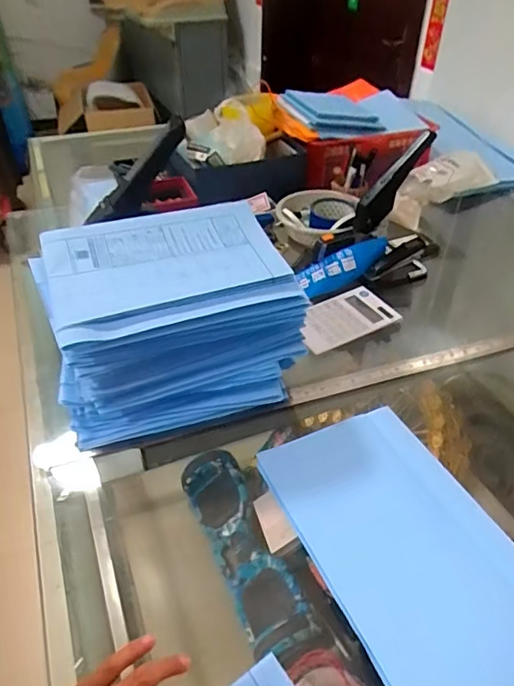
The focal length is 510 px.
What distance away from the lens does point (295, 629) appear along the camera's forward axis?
118.0 cm

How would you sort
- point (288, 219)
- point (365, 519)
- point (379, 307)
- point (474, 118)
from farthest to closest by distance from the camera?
1. point (474, 118)
2. point (288, 219)
3. point (379, 307)
4. point (365, 519)

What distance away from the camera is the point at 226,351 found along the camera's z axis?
2.234ft

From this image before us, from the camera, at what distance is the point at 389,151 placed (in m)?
1.235

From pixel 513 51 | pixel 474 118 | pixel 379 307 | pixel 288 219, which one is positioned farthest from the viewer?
pixel 474 118

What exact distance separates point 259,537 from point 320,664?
13.83 inches

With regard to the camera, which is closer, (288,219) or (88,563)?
(88,563)

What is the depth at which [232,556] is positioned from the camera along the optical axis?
1471 millimetres

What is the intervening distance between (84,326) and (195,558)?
1.143 metres

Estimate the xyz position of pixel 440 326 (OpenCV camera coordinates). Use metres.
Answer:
(0.600, -0.052, 1.680)

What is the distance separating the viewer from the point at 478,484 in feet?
4.592

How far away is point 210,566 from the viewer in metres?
1.500

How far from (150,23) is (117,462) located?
7.618 feet

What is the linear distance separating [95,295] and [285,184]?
2.443ft

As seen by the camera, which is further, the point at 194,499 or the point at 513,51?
the point at 194,499

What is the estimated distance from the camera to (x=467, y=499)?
625 millimetres

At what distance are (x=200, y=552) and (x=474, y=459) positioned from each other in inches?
42.43

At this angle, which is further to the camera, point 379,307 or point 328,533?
point 379,307

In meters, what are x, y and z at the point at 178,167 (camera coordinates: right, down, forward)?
(-0.168, -0.375, 1.099)

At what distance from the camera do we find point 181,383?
2.246 ft

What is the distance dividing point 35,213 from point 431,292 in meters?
1.190

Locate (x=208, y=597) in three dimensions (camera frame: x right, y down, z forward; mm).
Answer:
(-137, 725, 1468)

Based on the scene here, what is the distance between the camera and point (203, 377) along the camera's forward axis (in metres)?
0.695
